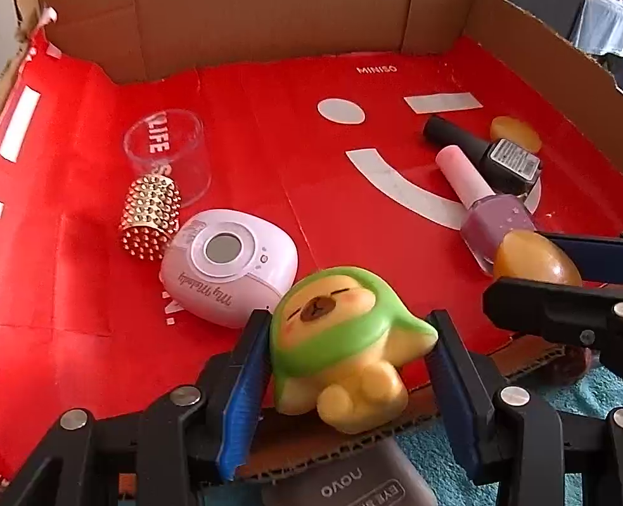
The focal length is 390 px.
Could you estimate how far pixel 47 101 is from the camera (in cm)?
18.2

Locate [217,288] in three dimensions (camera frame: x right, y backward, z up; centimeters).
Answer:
(-3.3, -13.6, -1.3)

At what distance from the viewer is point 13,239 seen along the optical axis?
13.4cm

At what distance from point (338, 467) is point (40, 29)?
0.920 feet

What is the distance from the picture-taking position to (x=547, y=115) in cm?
24.2

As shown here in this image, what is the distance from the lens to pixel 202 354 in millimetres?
145

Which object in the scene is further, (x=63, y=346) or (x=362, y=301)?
(x=63, y=346)

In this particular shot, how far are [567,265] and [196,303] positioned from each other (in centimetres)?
13.8

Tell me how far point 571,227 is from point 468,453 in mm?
191

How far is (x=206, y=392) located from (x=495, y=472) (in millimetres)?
65

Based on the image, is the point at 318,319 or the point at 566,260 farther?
the point at 566,260

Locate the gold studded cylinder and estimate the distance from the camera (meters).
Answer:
(150, 215), 0.153 meters

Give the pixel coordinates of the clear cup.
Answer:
(168, 152)

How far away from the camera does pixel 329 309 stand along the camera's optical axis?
10.0 cm

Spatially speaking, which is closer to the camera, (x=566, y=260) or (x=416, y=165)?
(x=566, y=260)

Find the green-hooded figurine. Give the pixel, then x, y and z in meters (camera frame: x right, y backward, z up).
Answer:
(336, 349), at (0.006, -0.094, -0.024)

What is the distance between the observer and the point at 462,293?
170 mm

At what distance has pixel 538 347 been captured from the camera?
0.376ft

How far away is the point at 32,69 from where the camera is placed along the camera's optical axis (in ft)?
0.567

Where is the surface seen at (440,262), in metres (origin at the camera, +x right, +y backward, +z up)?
(0.061, -0.179, -0.005)
